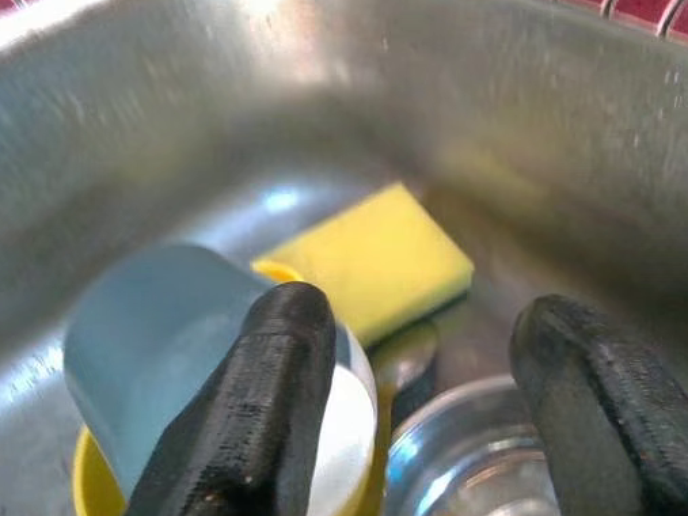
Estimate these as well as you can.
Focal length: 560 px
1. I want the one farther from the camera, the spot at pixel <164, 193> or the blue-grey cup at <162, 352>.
spot at pixel <164, 193>
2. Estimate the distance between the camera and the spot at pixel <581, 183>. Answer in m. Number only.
0.225
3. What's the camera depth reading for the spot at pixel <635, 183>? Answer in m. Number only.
0.206
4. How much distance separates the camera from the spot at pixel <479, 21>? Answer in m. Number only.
0.215
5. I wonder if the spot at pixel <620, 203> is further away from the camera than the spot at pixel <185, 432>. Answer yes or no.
yes
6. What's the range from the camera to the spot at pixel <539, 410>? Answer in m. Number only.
0.086
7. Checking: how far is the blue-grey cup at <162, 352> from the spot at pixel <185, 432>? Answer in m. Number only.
0.099
